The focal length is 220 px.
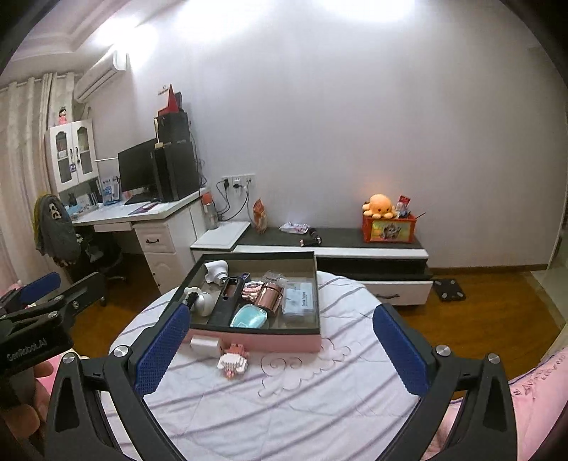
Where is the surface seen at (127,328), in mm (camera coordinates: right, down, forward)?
(-335, 189, 370)

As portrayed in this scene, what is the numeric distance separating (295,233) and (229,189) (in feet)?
1.873

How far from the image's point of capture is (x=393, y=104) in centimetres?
103.9

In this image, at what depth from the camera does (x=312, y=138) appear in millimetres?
1262

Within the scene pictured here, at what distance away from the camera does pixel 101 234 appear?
144.3 cm

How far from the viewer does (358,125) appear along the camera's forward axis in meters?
1.161

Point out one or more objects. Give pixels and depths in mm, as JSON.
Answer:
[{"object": "pink-sided box", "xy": [258, 342], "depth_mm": 320}, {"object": "pink-white brick toy", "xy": [233, 361], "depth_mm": 293}]

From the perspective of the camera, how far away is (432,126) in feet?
3.370

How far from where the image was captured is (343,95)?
3.580ft

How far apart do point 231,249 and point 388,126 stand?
1.263m

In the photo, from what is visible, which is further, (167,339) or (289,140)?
(289,140)

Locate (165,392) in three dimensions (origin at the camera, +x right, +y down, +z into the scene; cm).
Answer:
(-18.1, 23.6, 25.1)

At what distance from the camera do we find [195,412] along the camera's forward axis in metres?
0.225

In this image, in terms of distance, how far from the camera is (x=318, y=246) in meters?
1.274

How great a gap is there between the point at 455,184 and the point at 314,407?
1.649 meters

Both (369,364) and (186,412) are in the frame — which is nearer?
(186,412)

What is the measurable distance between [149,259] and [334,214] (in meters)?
1.286

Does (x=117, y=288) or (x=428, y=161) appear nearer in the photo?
(x=428, y=161)
